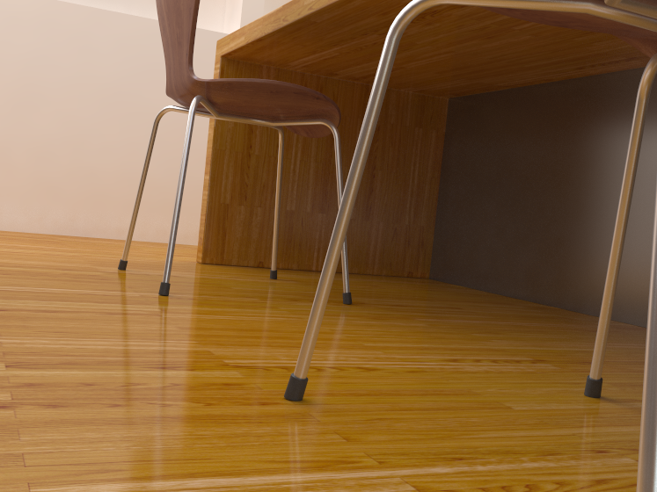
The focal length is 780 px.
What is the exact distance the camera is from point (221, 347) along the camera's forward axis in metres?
0.93

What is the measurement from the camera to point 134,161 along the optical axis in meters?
2.79

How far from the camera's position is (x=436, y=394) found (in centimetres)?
80

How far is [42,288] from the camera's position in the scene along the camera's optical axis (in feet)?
4.24

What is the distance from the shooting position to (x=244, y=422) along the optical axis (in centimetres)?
62

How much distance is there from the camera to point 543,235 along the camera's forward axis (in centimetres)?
195

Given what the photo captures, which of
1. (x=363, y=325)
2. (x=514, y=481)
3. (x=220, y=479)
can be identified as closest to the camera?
(x=220, y=479)

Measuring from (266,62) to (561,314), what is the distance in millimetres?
1010

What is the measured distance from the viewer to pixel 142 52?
277 cm

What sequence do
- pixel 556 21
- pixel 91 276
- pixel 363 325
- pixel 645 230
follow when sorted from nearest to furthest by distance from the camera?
pixel 556 21, pixel 363 325, pixel 91 276, pixel 645 230

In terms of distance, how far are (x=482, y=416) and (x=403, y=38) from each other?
3.64ft

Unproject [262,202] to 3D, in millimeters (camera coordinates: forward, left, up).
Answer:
(2163, 183, 121)

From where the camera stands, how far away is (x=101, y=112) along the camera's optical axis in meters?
2.73

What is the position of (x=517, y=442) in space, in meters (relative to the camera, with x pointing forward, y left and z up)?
(0.65, -0.16, -0.16)

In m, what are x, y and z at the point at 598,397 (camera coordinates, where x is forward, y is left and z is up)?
(0.86, -0.30, -0.17)

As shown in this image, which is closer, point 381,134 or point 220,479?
point 220,479

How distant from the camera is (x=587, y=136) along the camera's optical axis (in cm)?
184

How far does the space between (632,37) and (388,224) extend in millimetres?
1602

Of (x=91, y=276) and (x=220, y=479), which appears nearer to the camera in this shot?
(x=220, y=479)

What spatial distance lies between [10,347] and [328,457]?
422 millimetres

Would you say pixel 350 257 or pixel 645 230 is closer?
pixel 645 230

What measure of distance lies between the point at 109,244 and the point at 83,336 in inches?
64.2

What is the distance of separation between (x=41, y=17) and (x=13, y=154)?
47 centimetres
